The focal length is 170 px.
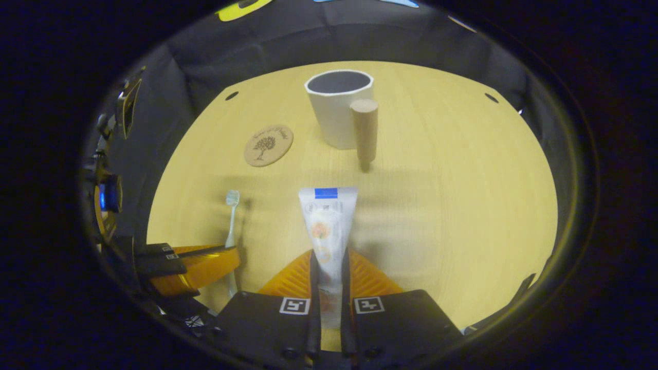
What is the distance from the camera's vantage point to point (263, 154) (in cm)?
21.9

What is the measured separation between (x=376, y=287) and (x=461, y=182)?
0.16 m

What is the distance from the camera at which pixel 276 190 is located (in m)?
0.19

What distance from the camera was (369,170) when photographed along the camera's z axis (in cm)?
18.0

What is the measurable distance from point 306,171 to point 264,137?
0.11m

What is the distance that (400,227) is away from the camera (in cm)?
14.7

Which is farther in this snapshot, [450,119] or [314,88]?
[450,119]

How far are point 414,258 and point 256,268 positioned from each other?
0.17 meters

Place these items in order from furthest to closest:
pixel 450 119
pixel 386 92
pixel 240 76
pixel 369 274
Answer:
pixel 240 76 → pixel 386 92 → pixel 450 119 → pixel 369 274

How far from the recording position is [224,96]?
393 millimetres

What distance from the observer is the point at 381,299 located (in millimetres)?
64

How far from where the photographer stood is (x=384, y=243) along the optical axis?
0.14 meters

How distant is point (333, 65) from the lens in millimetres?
343

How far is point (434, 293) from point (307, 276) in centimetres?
13.1

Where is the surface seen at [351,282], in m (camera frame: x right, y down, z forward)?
(0.013, 0.067, 0.089)

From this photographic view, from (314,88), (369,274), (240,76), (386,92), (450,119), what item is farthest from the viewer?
(240,76)

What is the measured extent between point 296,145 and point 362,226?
0.15 meters

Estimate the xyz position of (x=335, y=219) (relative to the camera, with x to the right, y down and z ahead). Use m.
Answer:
(0.003, 0.025, 0.118)

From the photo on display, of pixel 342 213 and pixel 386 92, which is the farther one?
pixel 386 92

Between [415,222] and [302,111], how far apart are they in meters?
0.25

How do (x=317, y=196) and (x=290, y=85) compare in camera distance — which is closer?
(x=317, y=196)

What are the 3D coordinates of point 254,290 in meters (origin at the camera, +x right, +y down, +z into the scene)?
(-0.089, 0.134, 0.143)

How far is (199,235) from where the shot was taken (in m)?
0.19
